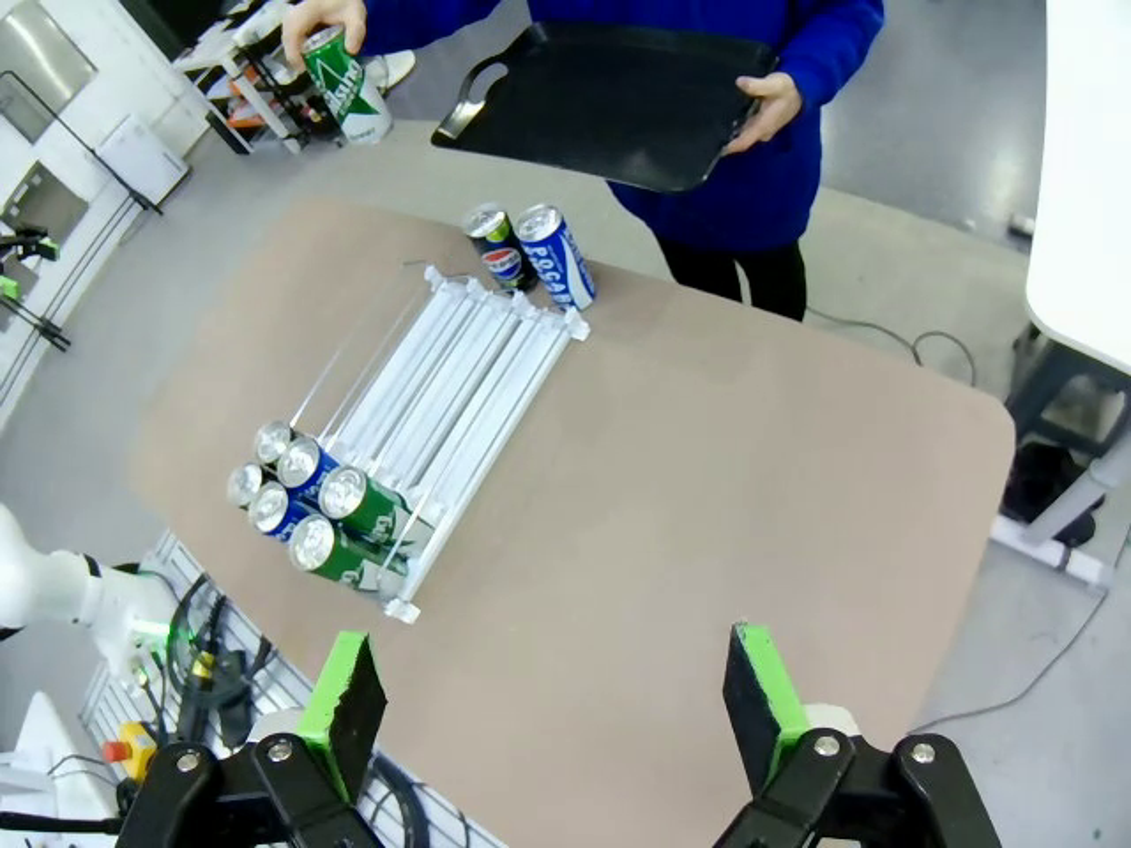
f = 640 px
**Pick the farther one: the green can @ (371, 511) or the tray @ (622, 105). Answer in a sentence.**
Of the green can @ (371, 511) and the tray @ (622, 105), the one sitting further away is the tray.

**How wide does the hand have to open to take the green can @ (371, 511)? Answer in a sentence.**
To grasp the green can @ (371, 511), the gripper must open about 2.0 inches.

